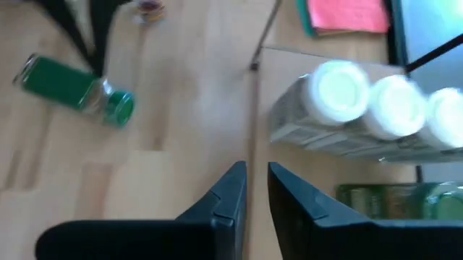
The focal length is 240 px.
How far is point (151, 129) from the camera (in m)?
0.286
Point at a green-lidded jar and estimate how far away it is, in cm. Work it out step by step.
Location: (68, 86)
Edge pixels: (68, 107), (83, 71)
Size in pixels = sqrt((83 - 68)**2 + (107 - 71)**2) = 39 px
Real size ~ 3.7 cm
Distance from the camera = focal length * real size / size in pixels = 240 * 3.7 / 39 = 22.8 cm
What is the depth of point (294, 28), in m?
0.349
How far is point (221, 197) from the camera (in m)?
0.070
